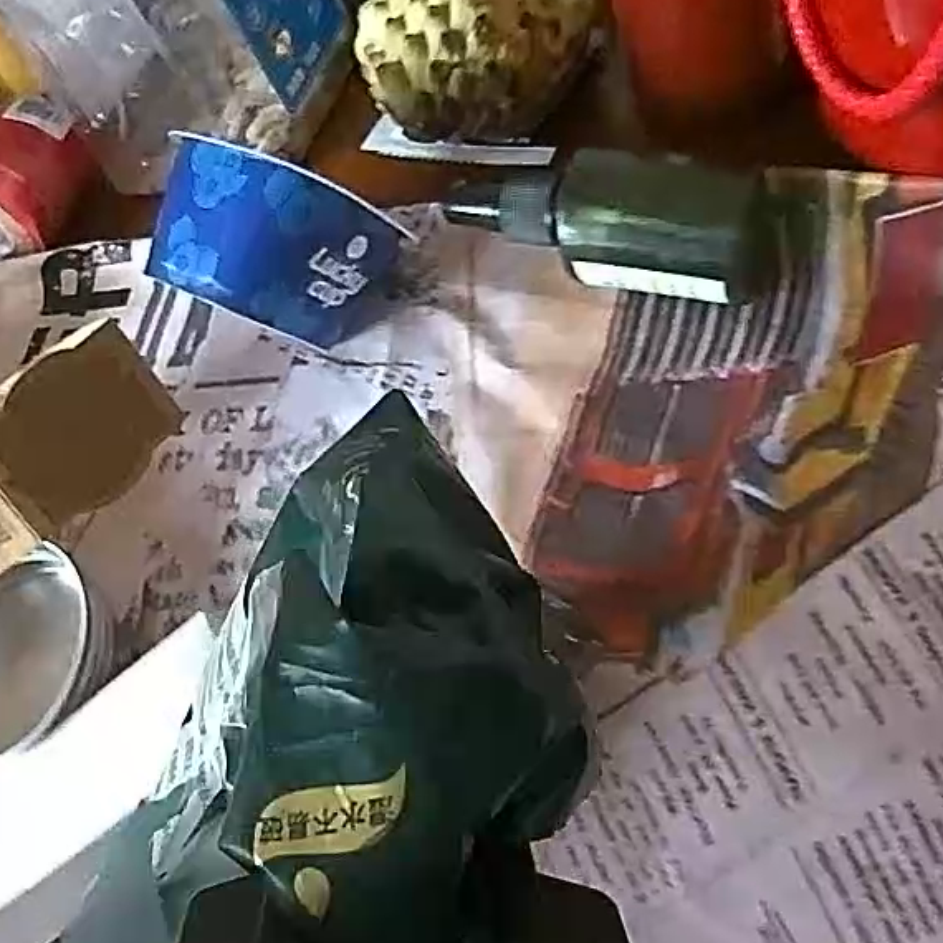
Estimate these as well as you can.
If you cut the picture in two and binned the half without the blue cup, which half, left or right, did you bin?
Answer:
Right.
If the image were mistakenly rotated 180 degrees, which side of centre would the cardboard box seen at (x=76, y=426) land on, left or right?
Answer:
Right.
